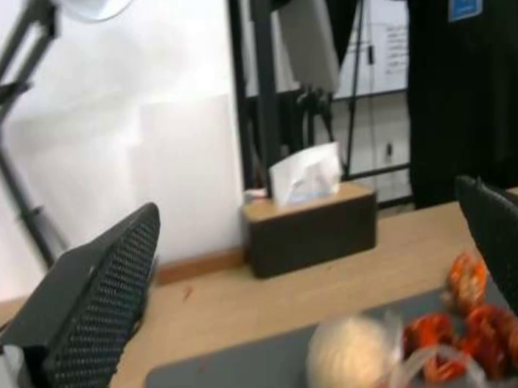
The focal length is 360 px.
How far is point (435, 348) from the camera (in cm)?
34.9
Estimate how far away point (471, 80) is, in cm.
93.4
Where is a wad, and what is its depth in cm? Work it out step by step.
Position in the image: (349, 362)
Edges: (306, 367), (402, 360)
Apparent size = sqrt((402 - 306)^2 + (367 - 360)^2) = 96 px
Actual size: about 9.3 cm
Distance from the camera = focal length * actual size / apparent size = 360 * 9.3 / 96 = 34.9 cm
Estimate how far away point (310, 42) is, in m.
1.297
